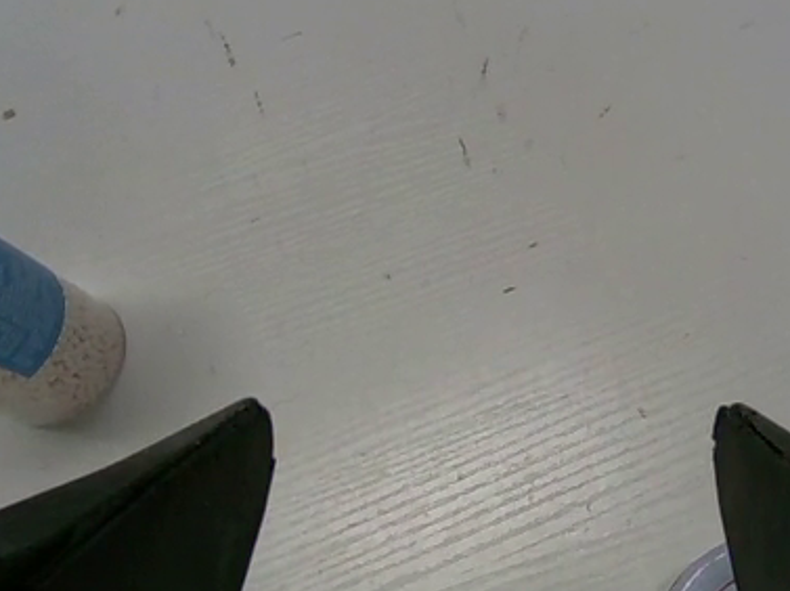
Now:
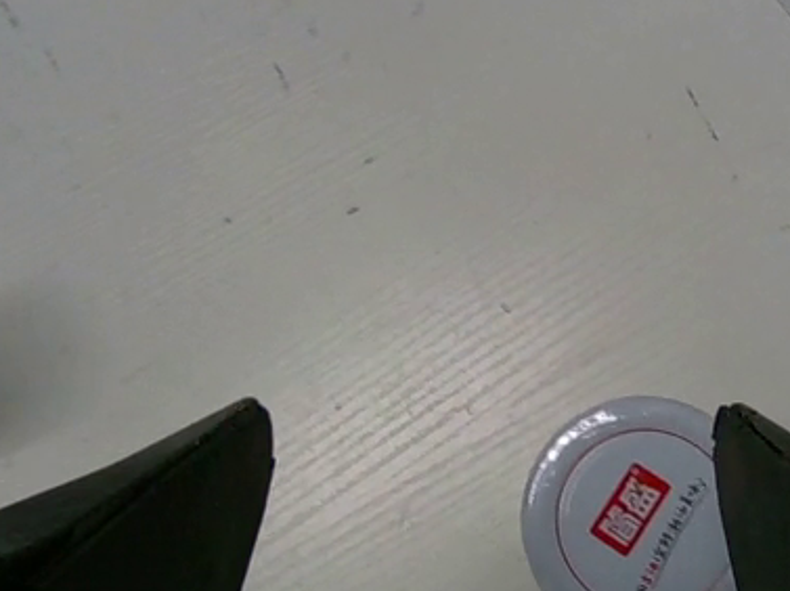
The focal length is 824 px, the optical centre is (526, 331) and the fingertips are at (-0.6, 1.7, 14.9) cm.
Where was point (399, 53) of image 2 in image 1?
[579, 149]
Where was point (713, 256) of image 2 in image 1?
out of view
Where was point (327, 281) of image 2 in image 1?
[472, 353]
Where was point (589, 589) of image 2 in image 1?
out of view
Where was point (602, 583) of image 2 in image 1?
out of view
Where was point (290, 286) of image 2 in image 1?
[435, 350]
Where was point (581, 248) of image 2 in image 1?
[727, 368]
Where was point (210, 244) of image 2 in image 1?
[367, 295]
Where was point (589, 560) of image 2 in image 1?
out of view
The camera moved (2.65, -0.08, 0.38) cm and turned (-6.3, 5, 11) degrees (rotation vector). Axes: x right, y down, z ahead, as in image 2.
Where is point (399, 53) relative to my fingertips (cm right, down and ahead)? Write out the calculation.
Same point in image 1: (579, 149)
Lens distortion: small
With the camera's turn undone = (579, 149) rotated by (6.3, -5, -11) degrees = (462, 52)
Parallax in x = 462 - 399 = 63 px
Pixels from centre = 462 - 526 = -64 px
Depth = (focal length * move right - pixels from centre * move ahead) / parallax = (824 * 2.65 - (-64) * 0.38) / 63 = (2183.6 - (-24.32)) / 63 = 2207.92 / 63 = 35.0 cm
Right of the camera = (x - centre x) * depth / focal length = (399 - 526) * 35.0 / 824 = -5.4 cm
Down from the camera = (y - centre y) * depth / focal length = (53 - 331) * 35.0 / 824 = -11.8 cm
From the fingertips = (right, down, depth) - fingertips = (-5.4, -11.8, 35.0) - (-0.6, 1.7, 14.9) = (-4.8, -13.5, 20.1) cm
Would closing now pinch that exact spot? no
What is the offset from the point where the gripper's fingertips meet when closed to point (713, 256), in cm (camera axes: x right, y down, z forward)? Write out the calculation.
Same point in image 1: out of view, so can't triangulate
Depth ~ 31.0 cm
Right of the camera = (x - centre x) * depth / focal length = (713 - 526) * 31.0 / 824 = 7.0 cm
Down from the camera = (y - centre y) * depth / focal length = (256 - 331) * 31.0 / 824 = -2.8 cm
From the fingertips = (right, down, depth) - fingertips = (7.0, -2.8, 31.0) - (-0.6, 1.7, 14.9) = (7.6, -4.5, 16.1) cm
Would closing now pinch that exact spot? no
